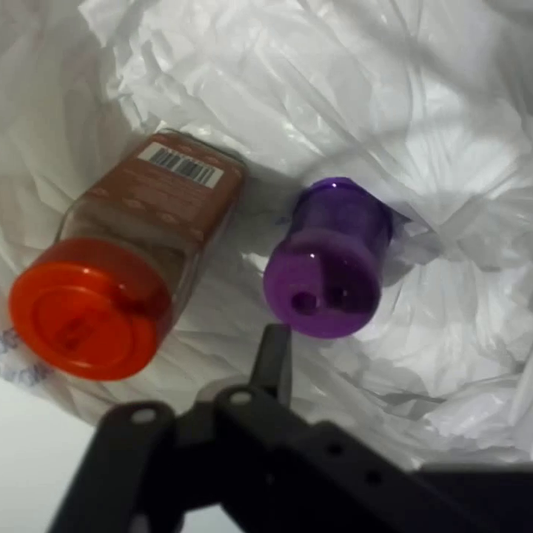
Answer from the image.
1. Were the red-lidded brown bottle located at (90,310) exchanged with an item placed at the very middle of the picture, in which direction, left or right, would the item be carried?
Left.
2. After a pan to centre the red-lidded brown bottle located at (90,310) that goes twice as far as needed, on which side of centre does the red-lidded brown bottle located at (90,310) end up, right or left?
Right.
